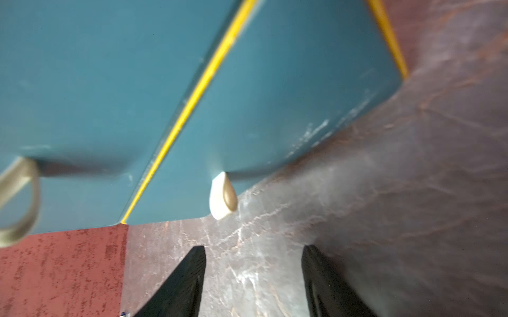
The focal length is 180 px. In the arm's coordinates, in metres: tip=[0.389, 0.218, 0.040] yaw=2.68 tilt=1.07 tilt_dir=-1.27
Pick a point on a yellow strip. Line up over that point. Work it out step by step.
Yellow strip: pixel (192, 101)
Going straight down, the gripper lands at: (285, 248)
Error right in the picture ≈ 0.032 m (measured in the arm's xy plane; from this camera angle, the point appears left of the landing spot)
Error up in the picture ≈ 0.054 m
Picture right, in the arm's axes = (cos(yaw), sin(yaw)) = (cos(2.68), sin(2.68)) = (-0.895, 0.445)
Picture up, in the arm's axes = (-sin(yaw), cos(yaw)) = (-0.445, -0.895)
Move = error right × picture right + error up × picture up = 0.032 × (-0.895, 0.445) + 0.054 × (-0.445, -0.895) = (-0.053, -0.034) m
Goal = tip + move = (0.389, 0.218) + (-0.053, -0.034) = (0.336, 0.184) m
Distance to move = √((-0.053)² + (-0.034)²) = 0.063 m
Lined up before the move (within 0.02 m)? 0.063 ≥ 0.02, so no
